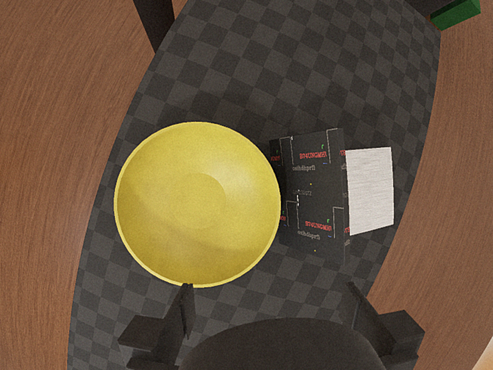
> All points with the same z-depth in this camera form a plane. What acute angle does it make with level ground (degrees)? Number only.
11
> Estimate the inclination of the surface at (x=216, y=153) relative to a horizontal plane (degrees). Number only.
32
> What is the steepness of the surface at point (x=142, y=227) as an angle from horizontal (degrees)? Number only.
43
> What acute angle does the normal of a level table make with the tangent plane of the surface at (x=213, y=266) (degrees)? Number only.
37
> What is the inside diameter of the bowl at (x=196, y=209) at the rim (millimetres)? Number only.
203
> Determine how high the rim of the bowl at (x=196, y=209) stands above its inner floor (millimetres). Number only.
66
